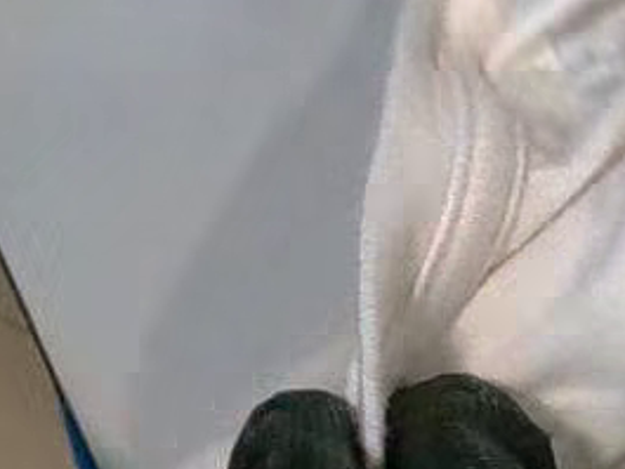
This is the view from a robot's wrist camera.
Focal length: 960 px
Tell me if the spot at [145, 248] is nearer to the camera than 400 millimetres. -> yes
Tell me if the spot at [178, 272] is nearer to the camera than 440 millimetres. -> yes
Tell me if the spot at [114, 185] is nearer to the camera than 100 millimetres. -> no
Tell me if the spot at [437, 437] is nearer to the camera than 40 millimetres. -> no
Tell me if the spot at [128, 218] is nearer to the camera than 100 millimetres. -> no
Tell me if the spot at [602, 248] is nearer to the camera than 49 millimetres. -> no
